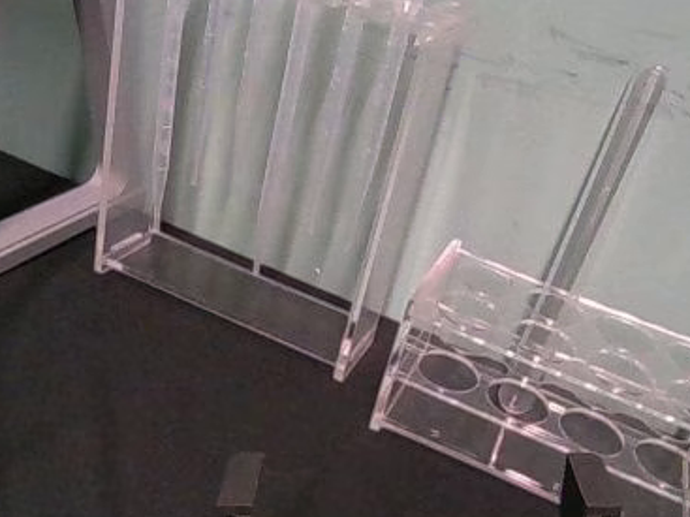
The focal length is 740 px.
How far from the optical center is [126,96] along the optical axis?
0.375 m

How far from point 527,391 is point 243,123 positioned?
0.713 feet

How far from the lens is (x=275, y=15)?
1.292ft

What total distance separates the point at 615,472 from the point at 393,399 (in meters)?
0.112

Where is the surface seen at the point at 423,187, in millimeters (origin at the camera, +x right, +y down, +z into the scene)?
(43, -39, 401)

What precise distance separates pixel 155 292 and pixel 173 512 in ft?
0.492

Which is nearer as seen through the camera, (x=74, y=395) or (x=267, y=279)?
(x=74, y=395)

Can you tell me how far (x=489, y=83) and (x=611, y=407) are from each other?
182 millimetres

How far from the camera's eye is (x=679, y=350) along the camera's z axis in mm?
372

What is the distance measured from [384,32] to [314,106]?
0.187ft

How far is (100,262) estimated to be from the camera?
0.413m

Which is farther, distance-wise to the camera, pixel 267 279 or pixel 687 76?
pixel 267 279

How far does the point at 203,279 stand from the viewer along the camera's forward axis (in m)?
0.422

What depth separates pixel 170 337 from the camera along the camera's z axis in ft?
1.238

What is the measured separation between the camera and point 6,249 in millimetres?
393

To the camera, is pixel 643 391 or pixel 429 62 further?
pixel 643 391

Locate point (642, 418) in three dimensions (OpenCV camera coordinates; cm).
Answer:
(15.7, 8.5, 38.6)

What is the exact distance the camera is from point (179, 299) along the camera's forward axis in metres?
0.408

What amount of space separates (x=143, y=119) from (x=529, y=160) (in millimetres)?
202

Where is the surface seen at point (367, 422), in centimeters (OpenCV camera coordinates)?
(1.1, 7.8, 35.4)

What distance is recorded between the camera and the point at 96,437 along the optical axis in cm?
31.2
